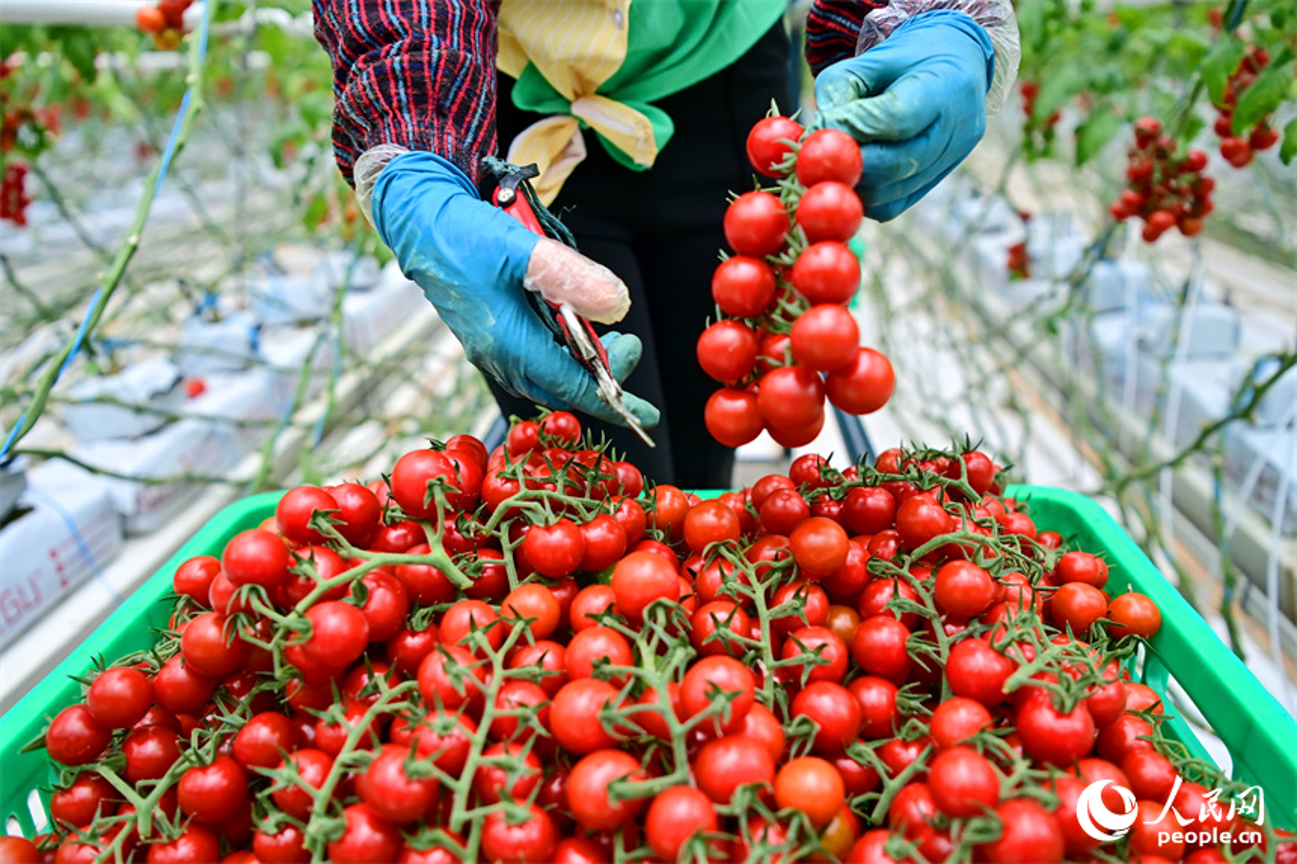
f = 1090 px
### Of the red tomato at (720, 691) and the latex glove at (496, 282), is the latter farther from the camera?
yep

### i need the depth for the cherry tomato at (597, 786)
Use cm. Digits only.
41.9

### Could you work out the distance between the pruning shears at (564, 312) and the red tomato at (720, 691)? Use cm. Digits only.
20.6

### Between the cherry tomato at (597, 786) and the latex glove at (496, 282), how far is it? Use cm. Digits only.
25.8

### Tell me how far into the scene the pruning shears at (564, 312) sits, measured from the camera. Use cm. Digits only.
53.6

